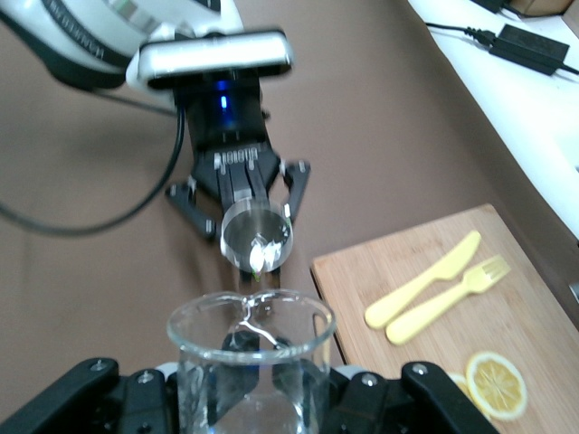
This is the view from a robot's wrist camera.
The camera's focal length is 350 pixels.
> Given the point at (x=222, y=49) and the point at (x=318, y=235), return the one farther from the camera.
The point at (x=318, y=235)
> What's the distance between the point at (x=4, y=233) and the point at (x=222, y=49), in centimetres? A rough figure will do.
37 cm
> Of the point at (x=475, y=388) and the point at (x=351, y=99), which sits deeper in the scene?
The point at (x=351, y=99)
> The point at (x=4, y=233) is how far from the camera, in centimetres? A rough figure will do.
41 cm
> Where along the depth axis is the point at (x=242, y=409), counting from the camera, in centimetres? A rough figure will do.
11 cm
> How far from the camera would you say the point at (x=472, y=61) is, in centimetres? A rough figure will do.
58 cm
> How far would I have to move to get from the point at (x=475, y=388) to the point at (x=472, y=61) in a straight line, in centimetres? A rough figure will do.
51 cm
